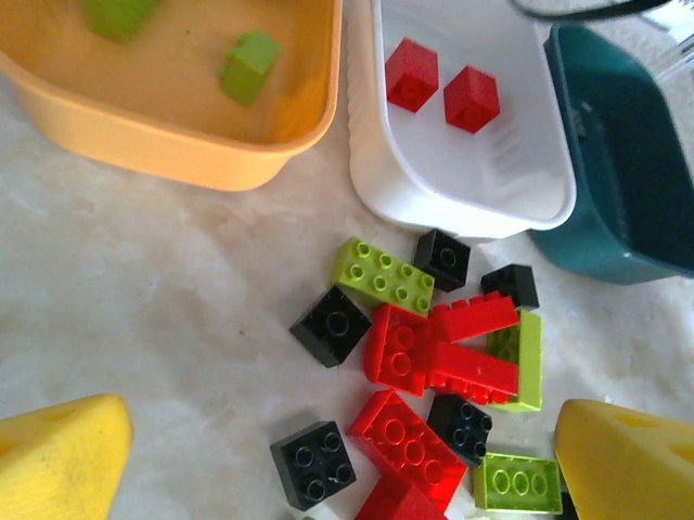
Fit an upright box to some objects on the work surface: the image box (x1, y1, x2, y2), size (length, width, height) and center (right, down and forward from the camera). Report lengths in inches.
black toy brick: [270, 421, 357, 511]; [1.3, 1.3, 0.9]; [-0.7, 4.0, 8.4] in
black toy brick: [413, 230, 471, 292]; [1.4, 1.3, 1.0]; [2.4, 0.1, 11.6] in

